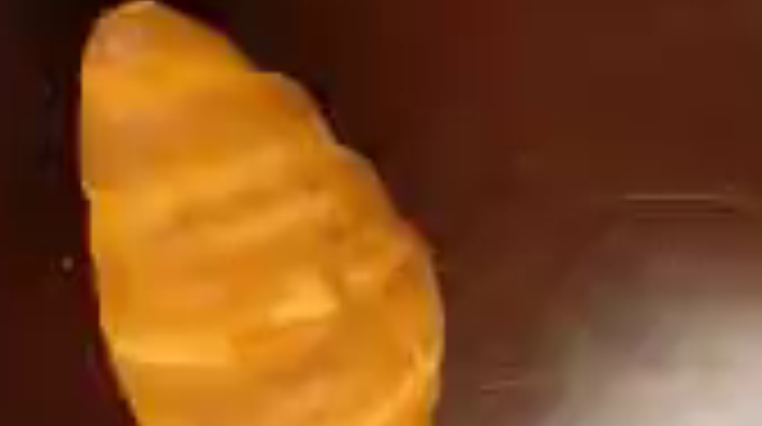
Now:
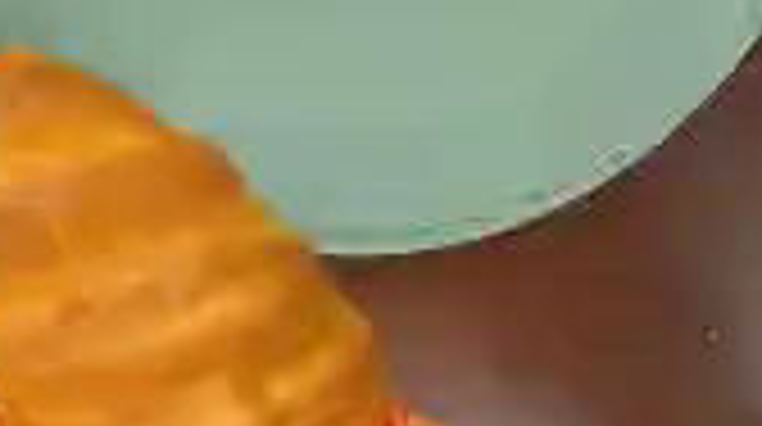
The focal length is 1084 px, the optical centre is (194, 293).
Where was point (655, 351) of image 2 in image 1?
out of view
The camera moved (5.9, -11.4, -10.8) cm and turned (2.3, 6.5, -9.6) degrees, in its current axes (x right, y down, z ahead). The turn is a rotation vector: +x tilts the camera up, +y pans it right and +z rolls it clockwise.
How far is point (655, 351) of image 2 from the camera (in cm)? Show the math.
Match in image 1: out of view, so can't triangulate
Depth ~ 34.7 cm
